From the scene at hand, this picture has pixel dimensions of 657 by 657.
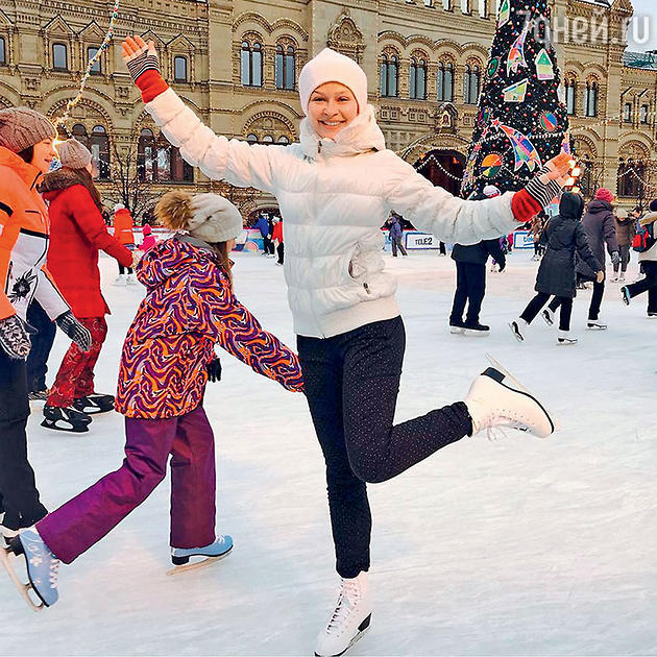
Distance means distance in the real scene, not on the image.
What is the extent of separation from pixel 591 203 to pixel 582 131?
991 inches

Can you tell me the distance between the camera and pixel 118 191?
80.2ft

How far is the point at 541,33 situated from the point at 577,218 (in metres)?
13.1

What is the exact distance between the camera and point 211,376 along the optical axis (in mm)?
2193

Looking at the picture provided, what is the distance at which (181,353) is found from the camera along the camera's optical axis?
6.82ft

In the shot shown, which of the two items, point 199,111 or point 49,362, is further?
point 199,111

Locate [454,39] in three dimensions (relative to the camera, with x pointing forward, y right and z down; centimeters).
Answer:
(2920, 542, -1248)

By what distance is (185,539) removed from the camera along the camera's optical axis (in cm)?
230

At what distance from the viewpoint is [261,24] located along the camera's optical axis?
85.8 ft

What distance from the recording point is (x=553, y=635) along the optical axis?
75.2 inches

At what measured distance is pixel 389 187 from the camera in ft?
6.07

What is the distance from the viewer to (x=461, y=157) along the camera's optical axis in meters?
29.6

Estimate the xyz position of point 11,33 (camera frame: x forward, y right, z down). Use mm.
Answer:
(22953, -10727, -9985)

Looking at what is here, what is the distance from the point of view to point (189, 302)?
6.59 ft

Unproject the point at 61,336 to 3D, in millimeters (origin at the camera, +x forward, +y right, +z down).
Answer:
(6879, -2717, 79)

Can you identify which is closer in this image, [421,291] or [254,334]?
[254,334]

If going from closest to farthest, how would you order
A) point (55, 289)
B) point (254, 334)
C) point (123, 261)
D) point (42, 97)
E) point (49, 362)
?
point (254, 334) < point (55, 289) < point (123, 261) < point (49, 362) < point (42, 97)

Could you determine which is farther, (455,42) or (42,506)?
(455,42)

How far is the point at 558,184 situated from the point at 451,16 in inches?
1198

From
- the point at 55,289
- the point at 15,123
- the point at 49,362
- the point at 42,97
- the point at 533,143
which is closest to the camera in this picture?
the point at 15,123

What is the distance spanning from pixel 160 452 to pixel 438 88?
97.5 feet

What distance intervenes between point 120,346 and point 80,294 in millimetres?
2461

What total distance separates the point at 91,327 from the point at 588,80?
33.6 meters
